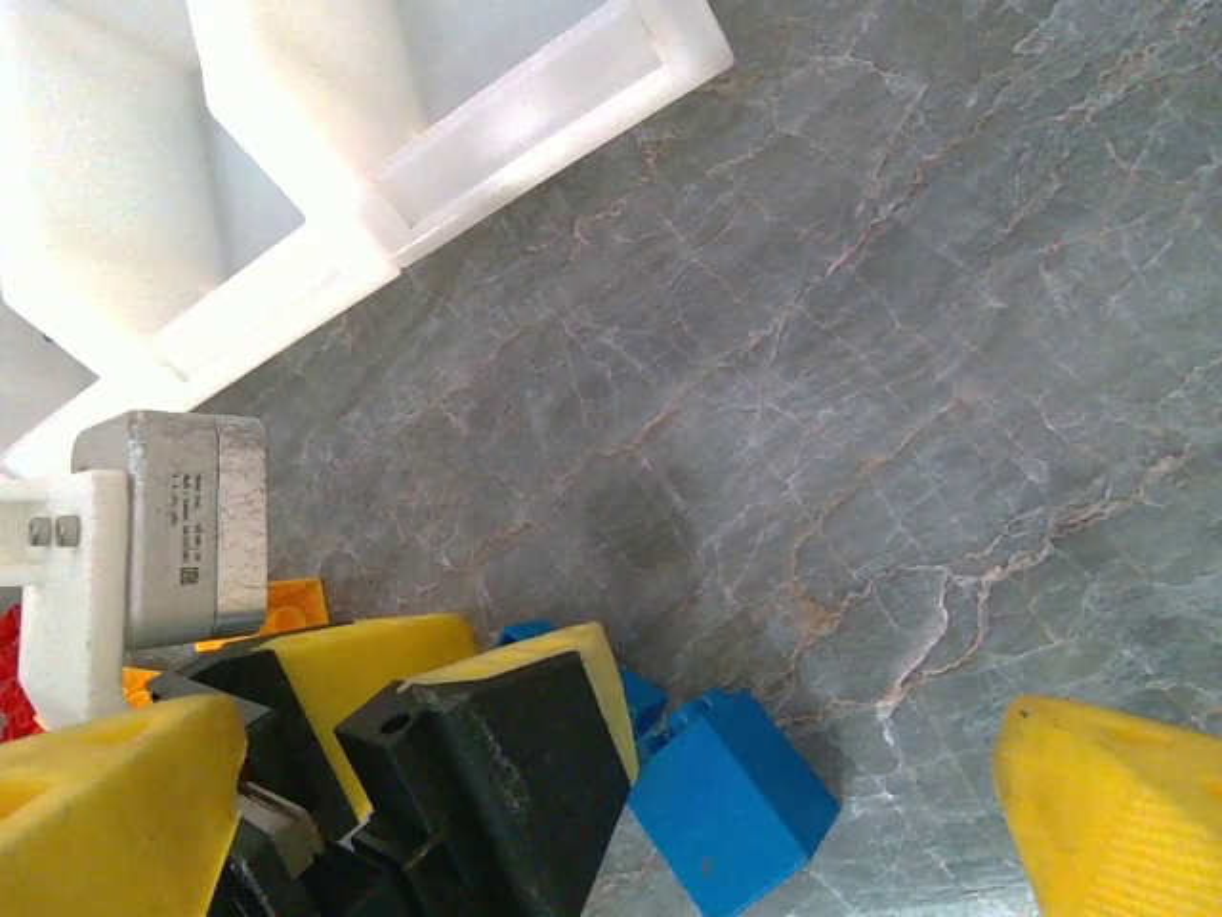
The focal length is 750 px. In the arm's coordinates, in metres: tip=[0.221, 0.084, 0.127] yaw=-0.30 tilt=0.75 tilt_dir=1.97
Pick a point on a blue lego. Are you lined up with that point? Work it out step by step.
Blue lego: pixel (728, 797)
Spot straight below the gripper: (848, 625)
Error right in the picture ≈ -0.021 m
Error up in the picture ≈ -0.037 m
Picture right, in the arm's axes = (cos(yaw), sin(yaw)) = (cos(-0.30), sin(-0.30)) = (0.955, -0.296)
Picture up, in the arm's axes = (-sin(yaw), cos(yaw)) = (0.296, 0.955)
Move = error right * picture right + error up * picture up = -0.021 * (0.955, -0.296) + (-0.037) * (0.296, 0.955) = (-0.031, -0.029) m
Target = tip + move = (0.221, 0.084) + (-0.031, -0.029) = (0.190, 0.055) m
Distance to move = sqrt((-0.031)^2 + (-0.029)^2) = 0.042 m
Lined up (within 0.02 m)? 0.042 >= 0.02, so no
